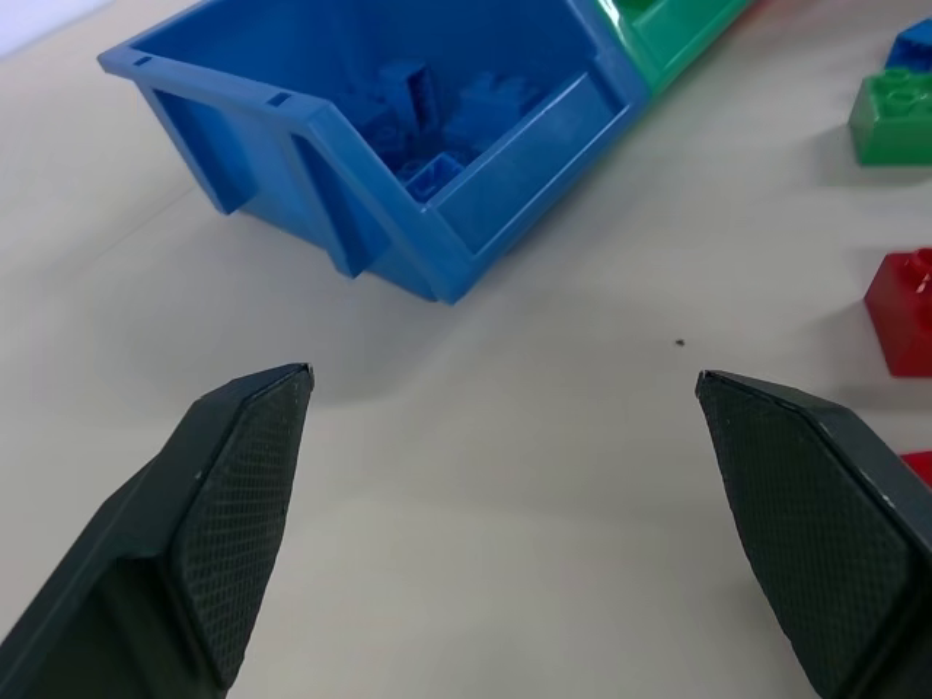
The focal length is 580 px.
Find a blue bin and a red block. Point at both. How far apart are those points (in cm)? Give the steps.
Blue bin: at (402, 134), depth: about 27.1 cm
Red block: at (897, 299), depth: about 15.6 cm
Offset across the image: about 17.3 cm
Depth offset = 27.1 - 15.6 = 11.5 cm
Total distance = sqrt(offset across the image^2 + depth offset^2) = sqrt(17.3^2 + 11.5^2) = 20.8 cm
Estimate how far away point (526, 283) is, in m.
0.208
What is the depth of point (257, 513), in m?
0.075
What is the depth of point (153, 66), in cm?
21.3
